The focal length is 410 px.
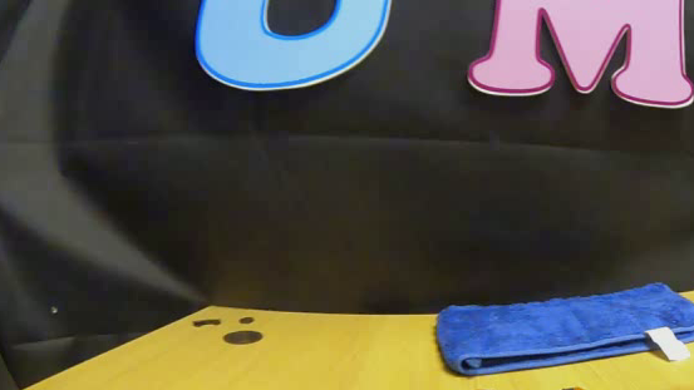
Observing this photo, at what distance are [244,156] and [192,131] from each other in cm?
9.6

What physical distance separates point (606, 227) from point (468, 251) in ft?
0.69

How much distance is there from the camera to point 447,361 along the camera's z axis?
36.1cm

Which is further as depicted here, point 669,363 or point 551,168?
point 551,168

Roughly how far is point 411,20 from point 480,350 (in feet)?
1.52

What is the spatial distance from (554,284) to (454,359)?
25.5 centimetres

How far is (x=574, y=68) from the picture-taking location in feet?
1.52

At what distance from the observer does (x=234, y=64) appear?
52.0cm

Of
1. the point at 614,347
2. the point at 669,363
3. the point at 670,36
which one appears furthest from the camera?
the point at 670,36

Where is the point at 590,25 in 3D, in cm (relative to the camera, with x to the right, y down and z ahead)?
(32.0, -28.9, 45.3)

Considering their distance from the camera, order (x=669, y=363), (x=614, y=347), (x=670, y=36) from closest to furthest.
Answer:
1. (x=669, y=363)
2. (x=614, y=347)
3. (x=670, y=36)

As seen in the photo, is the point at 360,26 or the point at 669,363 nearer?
the point at 669,363

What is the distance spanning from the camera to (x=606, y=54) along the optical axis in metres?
0.45

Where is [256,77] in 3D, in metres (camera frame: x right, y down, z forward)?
(-0.135, -0.172, 0.519)

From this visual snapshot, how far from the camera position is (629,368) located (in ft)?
0.92

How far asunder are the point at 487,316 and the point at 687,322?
9.78 inches

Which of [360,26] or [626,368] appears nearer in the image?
[626,368]

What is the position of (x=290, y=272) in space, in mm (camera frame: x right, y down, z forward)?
(-88, 122, 574)

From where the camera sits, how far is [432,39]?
495mm

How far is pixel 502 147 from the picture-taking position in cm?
49.9

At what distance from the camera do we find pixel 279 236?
0.57m

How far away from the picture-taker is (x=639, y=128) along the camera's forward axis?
457 millimetres

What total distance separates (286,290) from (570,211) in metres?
0.43
